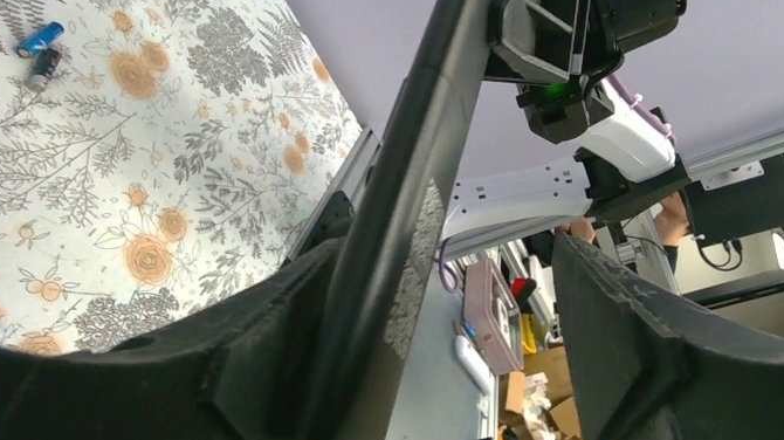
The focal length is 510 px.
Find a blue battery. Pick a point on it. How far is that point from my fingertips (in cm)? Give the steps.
Where the fingertips would meet: pixel (454, 245), depth ≈ 14.9 cm
Blue battery: pixel (52, 31), depth ≈ 38.6 cm
Forward = object depth - fingertip depth = 38.6 - 14.9 = 23.7 cm
Right of the fingertips ≈ -31.6 cm
Down from the fingertips ≈ -13.6 cm
Straight-line distance = sqrt(forward^2 + right^2 + down^2) = sqrt(23.7^2 + (-31.6)^2 + (-13.6)^2) = 41.8 cm
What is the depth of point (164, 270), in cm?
41.5
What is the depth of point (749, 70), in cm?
81.2
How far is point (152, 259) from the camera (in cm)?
40.9
